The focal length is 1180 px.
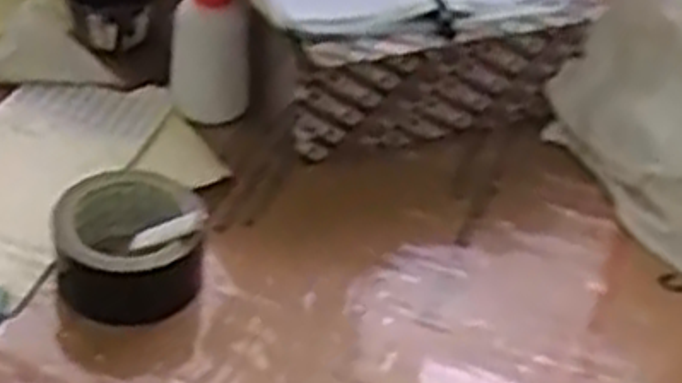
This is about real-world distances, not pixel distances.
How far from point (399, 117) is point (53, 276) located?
26.9 cm

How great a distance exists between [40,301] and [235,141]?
204 mm

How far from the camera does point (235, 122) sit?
86.1 cm

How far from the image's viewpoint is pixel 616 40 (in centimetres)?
85.6

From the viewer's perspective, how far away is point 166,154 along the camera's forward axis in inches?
32.42

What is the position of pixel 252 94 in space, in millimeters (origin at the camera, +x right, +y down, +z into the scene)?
(-65, -70, 857)

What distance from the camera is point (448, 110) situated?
849 mm

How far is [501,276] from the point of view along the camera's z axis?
789 millimetres

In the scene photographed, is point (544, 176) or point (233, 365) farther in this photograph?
point (544, 176)

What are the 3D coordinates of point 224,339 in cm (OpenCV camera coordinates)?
(-7.1, 9.0, 71.5)

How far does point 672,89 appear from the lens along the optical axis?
0.834 meters

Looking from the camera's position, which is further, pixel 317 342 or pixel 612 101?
pixel 612 101

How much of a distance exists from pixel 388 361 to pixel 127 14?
31.5cm

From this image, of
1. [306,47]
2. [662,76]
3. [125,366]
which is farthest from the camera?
[662,76]

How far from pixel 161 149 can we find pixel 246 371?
0.199 metres

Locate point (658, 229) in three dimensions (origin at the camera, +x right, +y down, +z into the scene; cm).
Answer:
(20.6, 2.5, 79.9)

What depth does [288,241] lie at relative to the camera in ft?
2.621

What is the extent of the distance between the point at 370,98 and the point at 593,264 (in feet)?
0.614

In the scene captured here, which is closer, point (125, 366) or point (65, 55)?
point (125, 366)

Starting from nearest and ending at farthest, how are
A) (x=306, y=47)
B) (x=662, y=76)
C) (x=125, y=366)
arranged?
1. (x=125, y=366)
2. (x=306, y=47)
3. (x=662, y=76)

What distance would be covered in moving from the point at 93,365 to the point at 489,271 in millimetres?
271

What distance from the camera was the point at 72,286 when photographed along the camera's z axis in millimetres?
706

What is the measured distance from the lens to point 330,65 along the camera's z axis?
0.762 metres
